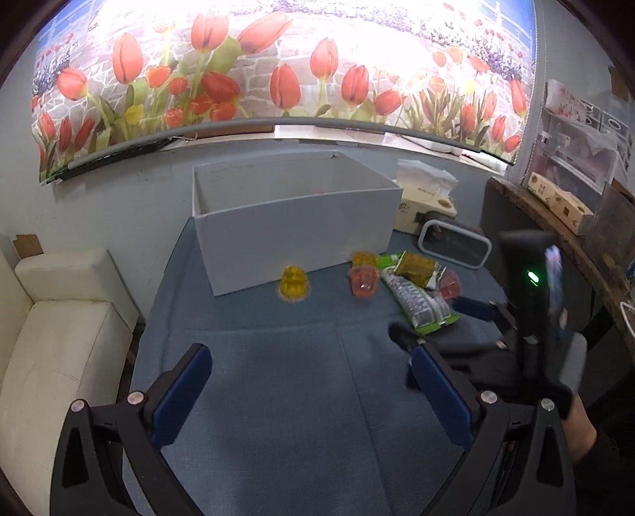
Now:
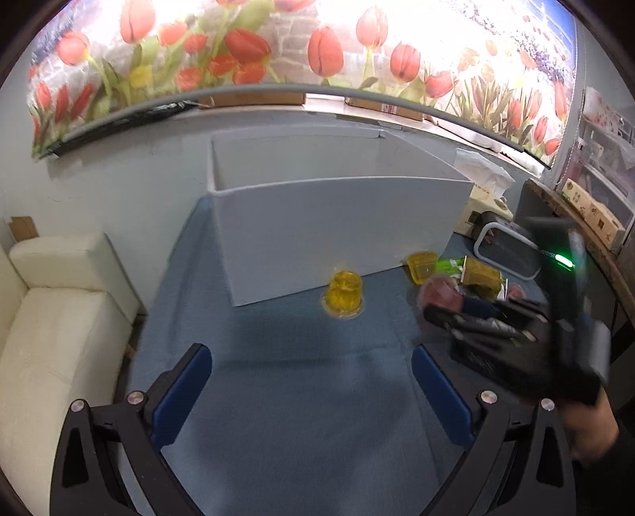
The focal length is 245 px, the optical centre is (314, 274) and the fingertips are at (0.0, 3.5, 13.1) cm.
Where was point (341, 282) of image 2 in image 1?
[290, 275]
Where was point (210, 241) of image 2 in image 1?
[197, 252]
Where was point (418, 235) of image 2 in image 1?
[360, 237]
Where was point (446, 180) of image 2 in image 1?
[380, 190]
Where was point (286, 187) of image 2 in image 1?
[253, 208]
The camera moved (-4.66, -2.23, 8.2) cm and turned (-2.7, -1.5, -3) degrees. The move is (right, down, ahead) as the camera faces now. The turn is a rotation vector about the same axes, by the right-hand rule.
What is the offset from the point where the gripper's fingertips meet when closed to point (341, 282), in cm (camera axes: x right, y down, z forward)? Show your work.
Match in image 1: (290, 275)
Lens distortion: small
With the camera's turn undone = (290, 275) rotated by (2.7, 1.5, 3) degrees = (297, 262)
Parallax in x = 297 − 341 = -44 px
Pixels from centre = 297 − 314 = -17 px
Depth = (focal length × move right − pixels from centre × move ahead) / parallax = (245 × (-4.66) − (-17) × 8.2) / (-44) = (-1141.7 − (-139.4)) / (-44) = -1002.3 / (-44) = 22.8 cm
Right of the camera = (x − centre x) × depth / focal length = (341 − 314) × 22.8 / 245 = 2.5 cm
Down from the camera = (y − centre y) × depth / focal length = (282 − 274) × 22.8 / 245 = 0.7 cm
From the fingertips = (right, down, depth) − fingertips = (2.5, 0.7, 22.8) − (0.0, 3.5, 13.1) = (2.5, -2.8, 9.7) cm
Would closing now pinch that exact spot? no
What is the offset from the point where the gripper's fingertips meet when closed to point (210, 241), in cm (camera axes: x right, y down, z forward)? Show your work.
Match in image 1: (197, 252)
Lens distortion: small
With the camera's turn undone = (197, 252) rotated by (2.7, 1.5, 3) degrees = (206, 235)
Parallax in y = 235 − 241 = -6 px, too small to triangulate
Depth by eye ≈ 29.5 cm
Right of the camera ≈ -13.5 cm
Down from the camera ≈ -4.3 cm
From the fingertips = (right, down, depth) − fingertips = (-13.5, -4.3, 29.5) − (0.0, 3.5, 13.1) = (-13.5, -7.8, 16.4) cm
Would closing now pinch that exact spot? no
